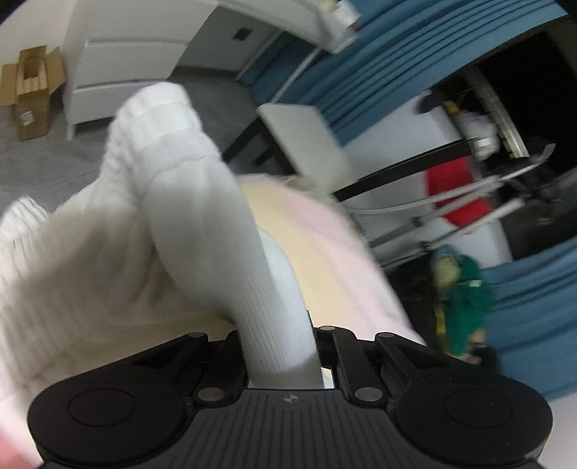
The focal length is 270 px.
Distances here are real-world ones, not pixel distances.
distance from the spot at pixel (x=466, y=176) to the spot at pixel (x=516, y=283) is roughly 82.5 cm
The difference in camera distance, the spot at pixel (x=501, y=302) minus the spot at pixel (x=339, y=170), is 24.6 cm.
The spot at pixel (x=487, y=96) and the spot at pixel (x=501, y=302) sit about 130.8 cm from each other.
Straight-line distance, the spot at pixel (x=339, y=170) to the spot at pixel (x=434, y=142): 71.1 cm.
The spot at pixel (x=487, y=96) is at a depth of 116.0 cm.
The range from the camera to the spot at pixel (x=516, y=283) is 115.5 cm.
